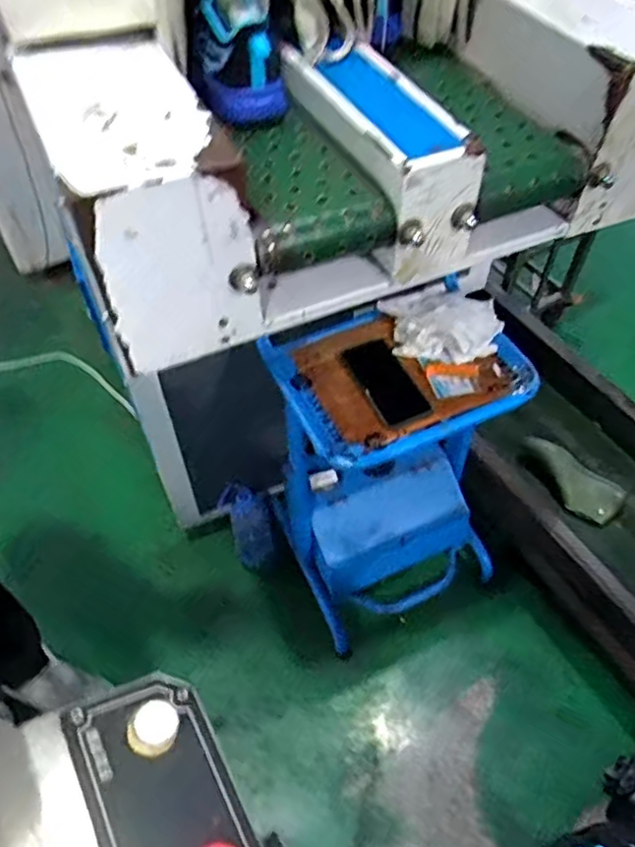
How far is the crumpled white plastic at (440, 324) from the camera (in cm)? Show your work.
Edge pixels: (378, 310), (494, 310)
Actual span ~ 18.6 cm
Apparent span = 494 - 378 = 116 px
Focal length ~ 640 px
Depth = focal length * actual span / apparent span = 640 * 18.6 / 116 = 102.6 cm
